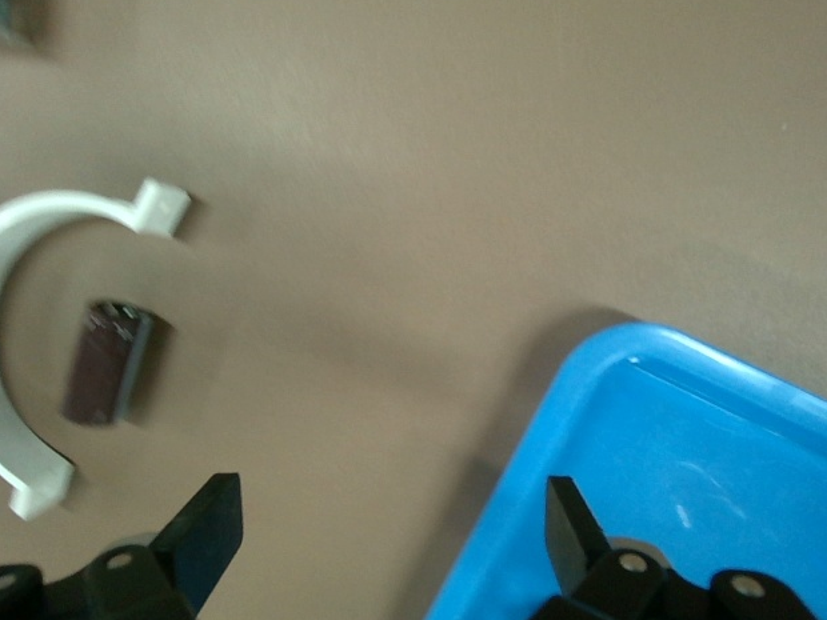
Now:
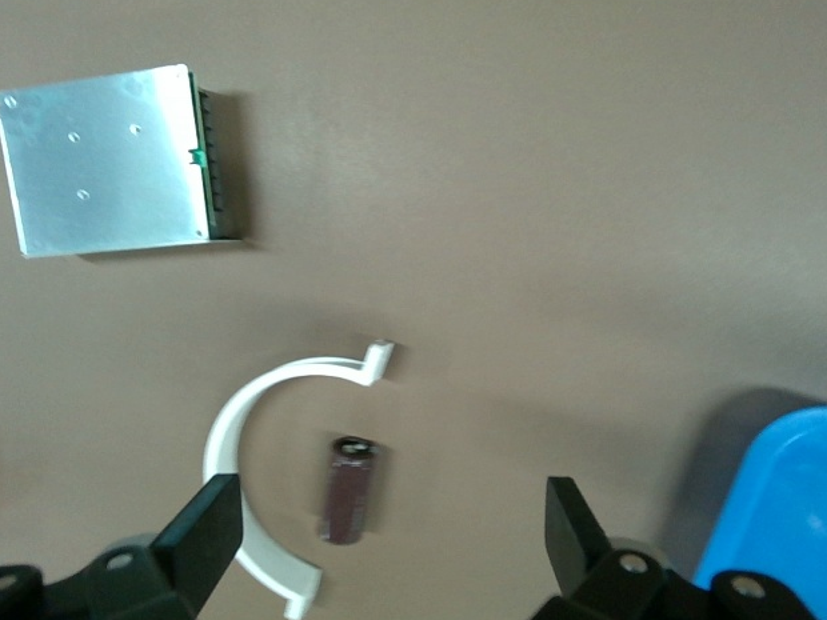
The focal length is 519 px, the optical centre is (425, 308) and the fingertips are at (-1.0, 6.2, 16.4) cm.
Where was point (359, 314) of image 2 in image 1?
[152, 153]
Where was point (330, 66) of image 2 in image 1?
out of view
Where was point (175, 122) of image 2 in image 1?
out of view
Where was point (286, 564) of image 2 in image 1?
[25, 447]
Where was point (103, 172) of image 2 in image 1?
out of view
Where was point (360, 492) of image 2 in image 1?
[118, 368]
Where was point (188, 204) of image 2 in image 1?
out of view
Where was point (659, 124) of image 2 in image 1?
out of view
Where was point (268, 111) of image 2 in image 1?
out of view
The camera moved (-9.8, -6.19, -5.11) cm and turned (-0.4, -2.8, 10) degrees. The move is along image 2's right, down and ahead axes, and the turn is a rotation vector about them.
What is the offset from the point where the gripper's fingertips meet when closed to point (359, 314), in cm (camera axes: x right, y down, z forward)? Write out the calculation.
In image 1: (152, 153)
Lens distortion: small
With the camera's turn undone = (152, 153) rotated by (0.4, 2.8, -10) degrees = (161, 199)
Parallax in x = 161 - 359 = -198 px
Pixels from centre = 161 - 425 = -264 px
Depth = (focal length * move right - pixels from centre * move ahead) / parallax = (519 * (-9.8) - (-264) * (-5.11)) / (-198) = (-5086.2 - 1349.04) / (-198) = -6435.24 / (-198) = 32.5 cm
Right of the camera = (x - centre x) * depth / focal length = (359 - 425) * 32.5 / 519 = -4.1 cm
Down from the camera = (y - centre y) * depth / focal length = (314 - 308) * 32.5 / 519 = 0.4 cm
Offset = (right, down, depth) - fingertips = (-4.1, 0.4, 32.5) - (-1.0, 6.2, 16.4) = (-3.1, -5.8, 16.1) cm
Between the fingers? no
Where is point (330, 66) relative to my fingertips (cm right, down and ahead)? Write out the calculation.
In image 1: out of view, so can't triangulate
Depth ≈ 30.7 cm
Right of the camera ≈ -5.7 cm
Down from the camera ≈ -14.5 cm
Offset = (right, down, depth) - fingertips = (-5.7, -14.5, 30.7) - (-1.0, 6.2, 16.4) = (-4.7, -20.7, 14.3) cm
Between the fingers? no
